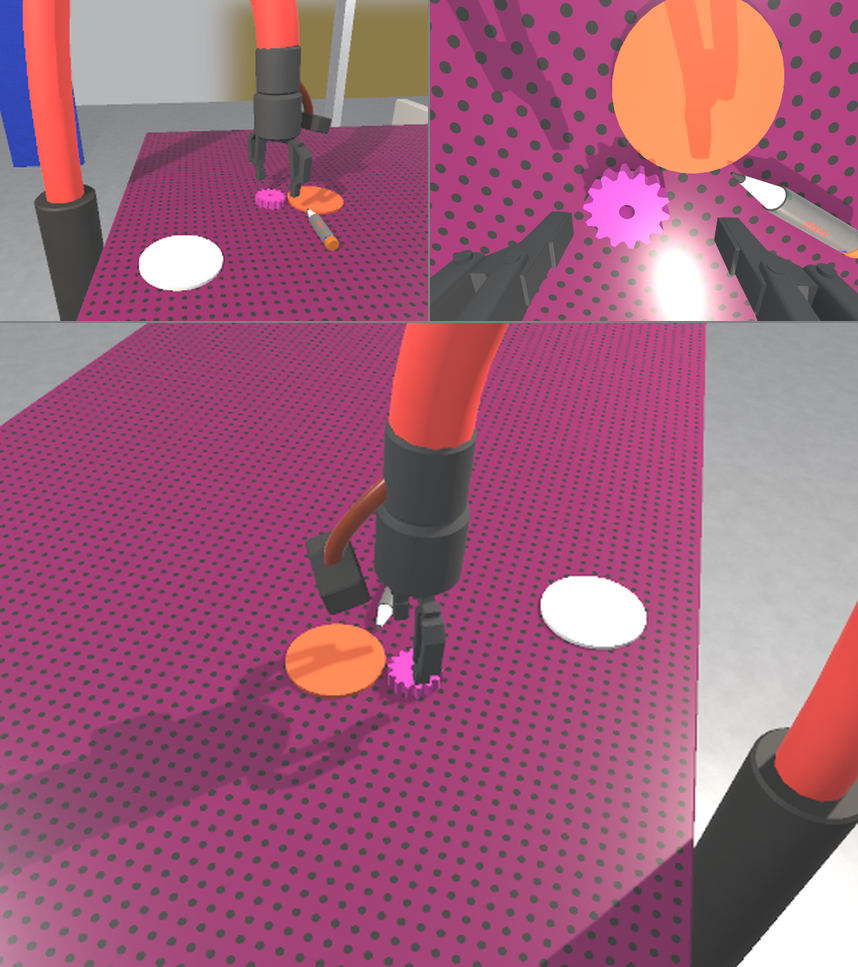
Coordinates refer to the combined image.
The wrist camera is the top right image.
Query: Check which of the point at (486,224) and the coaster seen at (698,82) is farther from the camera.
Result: The point at (486,224)
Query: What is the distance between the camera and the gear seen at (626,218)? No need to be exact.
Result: Around 112 mm
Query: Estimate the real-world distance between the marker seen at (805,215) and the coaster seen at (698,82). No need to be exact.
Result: Around 91 mm
